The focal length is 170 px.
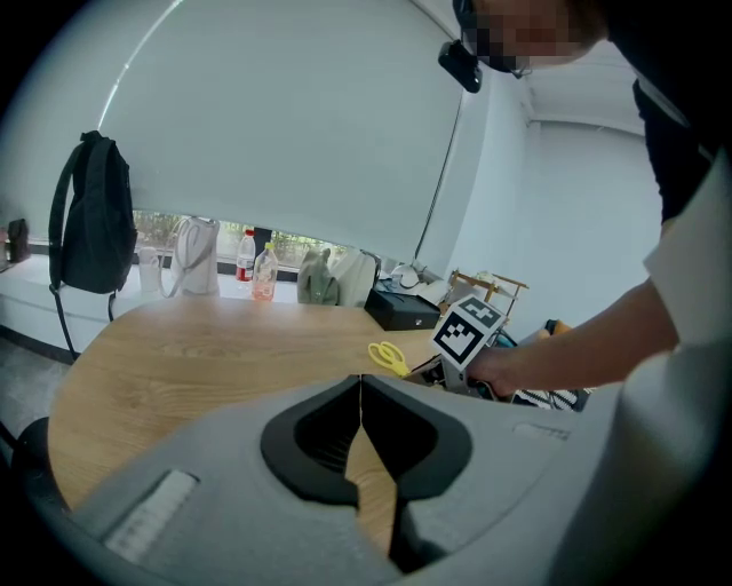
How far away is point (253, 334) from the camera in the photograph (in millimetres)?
314

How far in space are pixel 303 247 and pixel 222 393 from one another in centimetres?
79.3

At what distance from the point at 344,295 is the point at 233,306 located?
0.394 m

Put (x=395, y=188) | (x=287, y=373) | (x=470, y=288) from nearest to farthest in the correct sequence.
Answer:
(x=287, y=373)
(x=395, y=188)
(x=470, y=288)

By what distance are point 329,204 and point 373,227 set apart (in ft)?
0.882

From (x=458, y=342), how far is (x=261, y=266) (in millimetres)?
603

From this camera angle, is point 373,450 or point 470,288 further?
point 470,288

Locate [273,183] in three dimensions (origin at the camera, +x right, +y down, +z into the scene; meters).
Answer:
(-0.354, -0.418, 0.575)

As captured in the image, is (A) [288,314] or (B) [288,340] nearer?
(B) [288,340]

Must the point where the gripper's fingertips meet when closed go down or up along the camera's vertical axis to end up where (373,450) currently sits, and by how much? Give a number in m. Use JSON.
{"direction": "down", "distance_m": 0.156}

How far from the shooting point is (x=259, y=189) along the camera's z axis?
55.3cm

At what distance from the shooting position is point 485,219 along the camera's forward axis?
40.37 inches

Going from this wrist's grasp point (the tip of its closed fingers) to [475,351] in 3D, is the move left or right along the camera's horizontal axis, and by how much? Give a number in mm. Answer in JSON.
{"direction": "right", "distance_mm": 130}

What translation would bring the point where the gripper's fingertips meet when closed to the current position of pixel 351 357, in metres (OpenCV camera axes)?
(-0.033, 0.092, 0.242)

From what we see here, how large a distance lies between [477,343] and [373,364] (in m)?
0.223

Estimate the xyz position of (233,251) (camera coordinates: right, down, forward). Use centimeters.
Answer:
(-65.0, -19.2, 73.7)

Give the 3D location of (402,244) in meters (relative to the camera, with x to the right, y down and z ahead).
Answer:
(0.240, -0.283, 1.046)

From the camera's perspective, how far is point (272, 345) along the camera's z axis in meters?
0.308

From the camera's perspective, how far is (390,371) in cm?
34.0

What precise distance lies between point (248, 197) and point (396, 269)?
2.792 ft

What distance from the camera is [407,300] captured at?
634 mm

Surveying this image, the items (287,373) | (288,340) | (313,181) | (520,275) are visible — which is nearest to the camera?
(287,373)

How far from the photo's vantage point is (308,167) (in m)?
0.616

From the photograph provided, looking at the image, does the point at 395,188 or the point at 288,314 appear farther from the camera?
the point at 395,188

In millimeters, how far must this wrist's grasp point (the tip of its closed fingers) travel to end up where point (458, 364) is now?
153

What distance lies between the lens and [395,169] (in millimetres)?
822

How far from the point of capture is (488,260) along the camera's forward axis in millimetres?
1273
